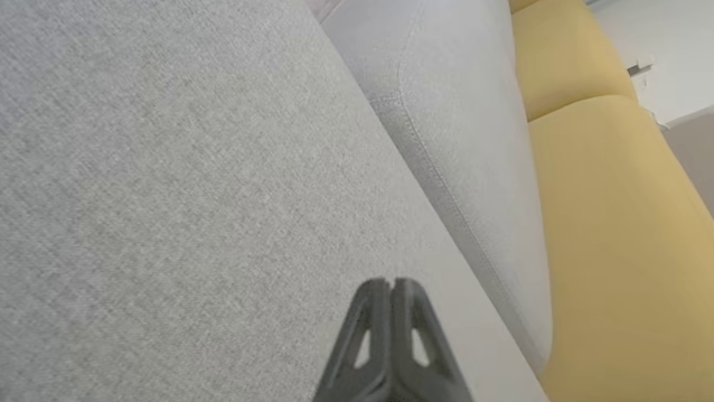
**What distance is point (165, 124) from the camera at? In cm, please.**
20.9 centimetres

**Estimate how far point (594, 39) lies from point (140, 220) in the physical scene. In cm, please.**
210.7 centimetres

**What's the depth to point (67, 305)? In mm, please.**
151 millimetres

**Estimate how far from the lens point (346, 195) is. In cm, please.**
30.8 centimetres

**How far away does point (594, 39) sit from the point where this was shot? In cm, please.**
197.6 centimetres

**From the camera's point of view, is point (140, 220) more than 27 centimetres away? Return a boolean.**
False

